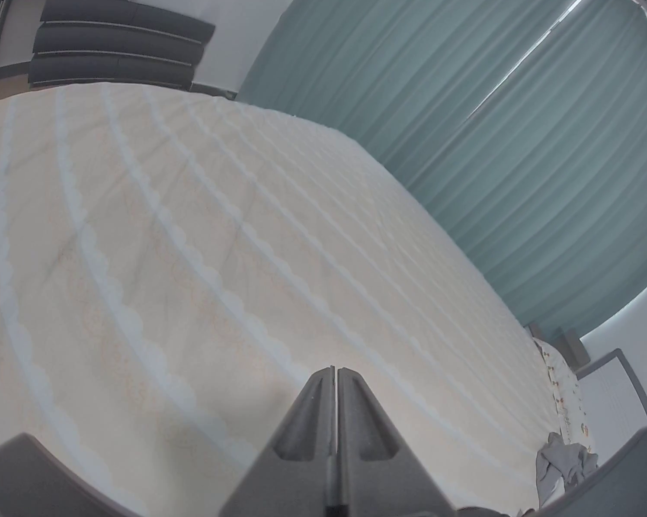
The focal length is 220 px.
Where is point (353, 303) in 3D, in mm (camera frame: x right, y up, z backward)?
(36, -54, -264)

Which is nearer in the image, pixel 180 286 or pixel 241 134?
pixel 180 286

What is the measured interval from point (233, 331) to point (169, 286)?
0.197 ft

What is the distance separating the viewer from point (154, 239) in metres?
0.165

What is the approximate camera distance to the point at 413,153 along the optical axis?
120.5cm

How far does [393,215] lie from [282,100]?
1520 mm

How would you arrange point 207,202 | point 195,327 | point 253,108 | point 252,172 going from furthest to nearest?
point 253,108 > point 252,172 > point 207,202 > point 195,327

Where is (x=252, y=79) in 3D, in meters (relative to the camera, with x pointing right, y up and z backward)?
(-0.613, 1.504, -1.540)

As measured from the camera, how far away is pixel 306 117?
1457 mm

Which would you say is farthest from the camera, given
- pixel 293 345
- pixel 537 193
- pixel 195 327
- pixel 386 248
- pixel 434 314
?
pixel 537 193

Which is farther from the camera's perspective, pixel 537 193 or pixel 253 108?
pixel 537 193

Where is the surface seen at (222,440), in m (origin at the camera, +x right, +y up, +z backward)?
(-0.064, -0.113, -0.109)

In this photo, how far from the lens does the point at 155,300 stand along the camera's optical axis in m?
0.140

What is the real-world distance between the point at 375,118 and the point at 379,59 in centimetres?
39.9

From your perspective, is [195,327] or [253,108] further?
[253,108]

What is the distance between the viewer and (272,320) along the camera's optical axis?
0.188 metres

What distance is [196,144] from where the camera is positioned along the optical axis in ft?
0.907

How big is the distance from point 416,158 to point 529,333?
4.478 feet

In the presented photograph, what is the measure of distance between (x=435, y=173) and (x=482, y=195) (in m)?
0.300

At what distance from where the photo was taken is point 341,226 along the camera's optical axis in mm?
366

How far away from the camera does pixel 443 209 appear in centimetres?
122.6

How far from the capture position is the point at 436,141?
111.7 centimetres

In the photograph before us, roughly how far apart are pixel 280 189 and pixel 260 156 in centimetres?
8.8
